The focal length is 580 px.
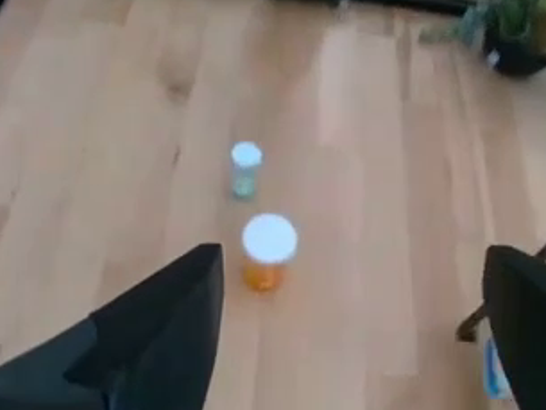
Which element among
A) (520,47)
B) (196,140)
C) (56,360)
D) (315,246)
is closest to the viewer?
(56,360)

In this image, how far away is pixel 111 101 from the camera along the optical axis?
2.036ft

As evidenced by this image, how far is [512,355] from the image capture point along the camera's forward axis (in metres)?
0.09

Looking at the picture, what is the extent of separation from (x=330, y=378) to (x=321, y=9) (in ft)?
1.54

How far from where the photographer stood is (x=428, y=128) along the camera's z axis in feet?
2.15

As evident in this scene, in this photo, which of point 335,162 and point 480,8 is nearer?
point 335,162

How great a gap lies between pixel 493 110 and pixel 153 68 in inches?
15.86

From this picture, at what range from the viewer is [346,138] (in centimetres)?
63.3

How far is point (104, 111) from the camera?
2.010 ft

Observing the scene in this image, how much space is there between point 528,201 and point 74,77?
510 millimetres

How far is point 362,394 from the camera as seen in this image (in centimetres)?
49.1

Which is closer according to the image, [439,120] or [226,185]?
[226,185]

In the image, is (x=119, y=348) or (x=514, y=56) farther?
(x=514, y=56)

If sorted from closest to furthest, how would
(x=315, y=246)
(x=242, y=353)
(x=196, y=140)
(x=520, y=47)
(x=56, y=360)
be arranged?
1. (x=56, y=360)
2. (x=242, y=353)
3. (x=315, y=246)
4. (x=196, y=140)
5. (x=520, y=47)

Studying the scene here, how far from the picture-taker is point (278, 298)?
52.7 centimetres

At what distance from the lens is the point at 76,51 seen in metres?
0.65

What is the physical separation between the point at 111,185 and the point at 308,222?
0.636 ft

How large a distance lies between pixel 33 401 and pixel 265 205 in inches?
20.58

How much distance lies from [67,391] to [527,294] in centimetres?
6.6

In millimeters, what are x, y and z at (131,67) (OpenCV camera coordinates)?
(-158, -155, 650)

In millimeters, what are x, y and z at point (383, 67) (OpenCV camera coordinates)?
(136, -169, 699)

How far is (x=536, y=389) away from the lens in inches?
3.43

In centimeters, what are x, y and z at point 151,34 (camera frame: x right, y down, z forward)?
(-14.3, -20.1, 67.9)
